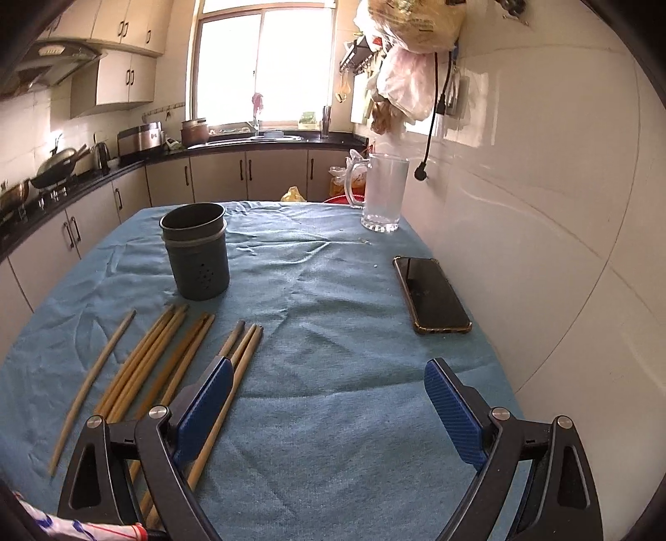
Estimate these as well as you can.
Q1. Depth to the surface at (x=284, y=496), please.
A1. 13.5 centimeters

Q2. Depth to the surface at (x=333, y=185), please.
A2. 128.3 centimeters

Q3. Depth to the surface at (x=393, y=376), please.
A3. 23.1 centimeters

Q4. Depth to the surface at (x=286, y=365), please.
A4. 23.4 centimeters

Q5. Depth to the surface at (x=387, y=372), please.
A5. 23.5 centimeters

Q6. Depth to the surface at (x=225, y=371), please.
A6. 10.0 centimeters

